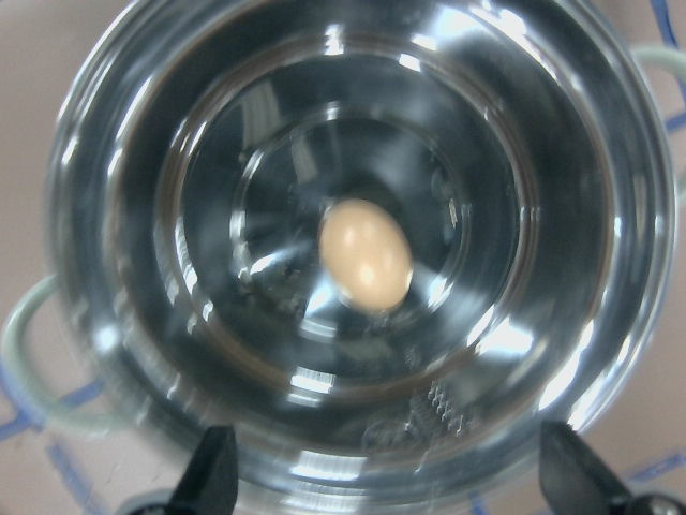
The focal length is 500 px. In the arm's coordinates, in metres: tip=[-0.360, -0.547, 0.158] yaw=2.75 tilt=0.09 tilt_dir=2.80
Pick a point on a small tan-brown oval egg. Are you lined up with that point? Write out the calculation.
Small tan-brown oval egg: at (366, 254)
Where the gripper would land: (349, 338)
Offset right in the image ≈ 0.005 m
Offset up in the image ≈ 0.051 m
Image right, in the arm's axes = (cos(yaw), sin(yaw)) = (cos(2.75), sin(2.75)) = (-0.924, 0.382)
Image up, in the arm's axes = (-sin(yaw), cos(yaw)) = (-0.382, -0.924)
Move = offset right * image right + offset up * image up = 0.005 * (-0.924, 0.382) + 0.051 * (-0.382, -0.924) = (-0.024, -0.045) m
Target = tip + move = (-0.360, -0.547) + (-0.024, -0.045) = (-0.384, -0.592) m
Length of the move = sqrt((-0.024)^2 + (-0.045)^2) = 0.051 m
Lined up (within 0.02 m)? 0.051 >= 0.02, so no
